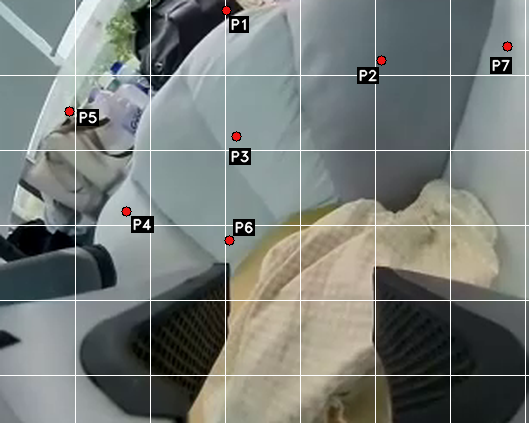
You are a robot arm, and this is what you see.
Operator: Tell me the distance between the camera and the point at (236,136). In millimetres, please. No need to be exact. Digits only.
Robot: 398
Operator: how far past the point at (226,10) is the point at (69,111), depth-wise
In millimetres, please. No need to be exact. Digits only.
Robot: 634
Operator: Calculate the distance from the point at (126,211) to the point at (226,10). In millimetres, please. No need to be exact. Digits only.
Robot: 521
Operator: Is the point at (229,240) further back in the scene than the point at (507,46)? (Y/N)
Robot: Y.
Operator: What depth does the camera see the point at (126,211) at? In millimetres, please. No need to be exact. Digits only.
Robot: 541
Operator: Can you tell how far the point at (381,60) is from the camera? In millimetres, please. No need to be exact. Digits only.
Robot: 188
